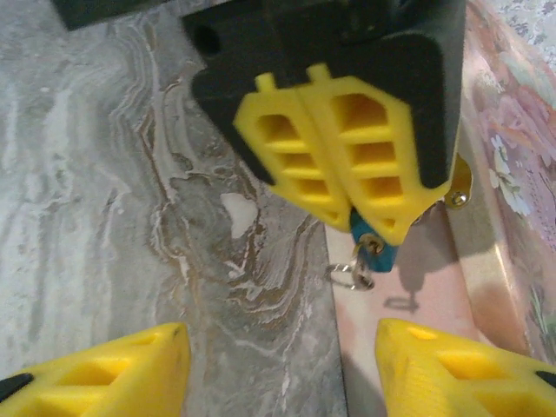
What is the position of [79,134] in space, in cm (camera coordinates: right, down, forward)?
(-7.6, -2.8, 12.7)

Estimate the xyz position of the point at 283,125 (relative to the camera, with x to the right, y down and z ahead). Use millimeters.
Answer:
(1, -20, 81)

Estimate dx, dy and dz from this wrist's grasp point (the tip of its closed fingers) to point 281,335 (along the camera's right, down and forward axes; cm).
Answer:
(0.0, 2.1, 5.7)

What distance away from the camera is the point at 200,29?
0.07 m

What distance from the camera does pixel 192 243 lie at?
14.0 centimetres

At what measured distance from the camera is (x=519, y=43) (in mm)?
207

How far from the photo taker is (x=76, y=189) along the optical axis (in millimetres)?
121

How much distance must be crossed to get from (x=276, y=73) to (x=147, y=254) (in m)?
0.09

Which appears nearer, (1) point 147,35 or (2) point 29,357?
(2) point 29,357

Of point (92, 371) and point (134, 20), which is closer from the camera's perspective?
point (92, 371)

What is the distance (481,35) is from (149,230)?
0.18m

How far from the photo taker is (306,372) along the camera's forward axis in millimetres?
152

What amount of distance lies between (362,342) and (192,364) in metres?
0.08

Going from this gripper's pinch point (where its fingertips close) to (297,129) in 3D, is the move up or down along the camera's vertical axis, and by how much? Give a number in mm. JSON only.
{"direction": "up", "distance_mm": 53}

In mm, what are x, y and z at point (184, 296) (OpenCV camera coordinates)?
(-37, 34, 131)

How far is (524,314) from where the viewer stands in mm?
106

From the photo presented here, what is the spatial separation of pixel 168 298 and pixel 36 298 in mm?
41

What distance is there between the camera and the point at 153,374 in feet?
0.23

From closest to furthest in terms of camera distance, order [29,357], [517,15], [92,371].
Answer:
[92,371] < [29,357] < [517,15]

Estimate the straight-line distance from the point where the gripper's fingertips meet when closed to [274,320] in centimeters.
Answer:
5.9

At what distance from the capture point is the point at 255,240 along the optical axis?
15.8cm

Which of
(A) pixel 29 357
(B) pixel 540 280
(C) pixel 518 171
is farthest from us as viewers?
(C) pixel 518 171

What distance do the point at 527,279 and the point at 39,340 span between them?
15.9 centimetres

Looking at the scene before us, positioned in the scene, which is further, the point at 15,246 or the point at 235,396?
the point at 235,396

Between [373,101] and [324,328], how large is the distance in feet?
0.42

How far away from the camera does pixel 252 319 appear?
0.14 metres

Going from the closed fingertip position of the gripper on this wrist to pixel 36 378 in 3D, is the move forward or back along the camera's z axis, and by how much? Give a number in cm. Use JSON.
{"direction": "back", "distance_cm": 2.9}
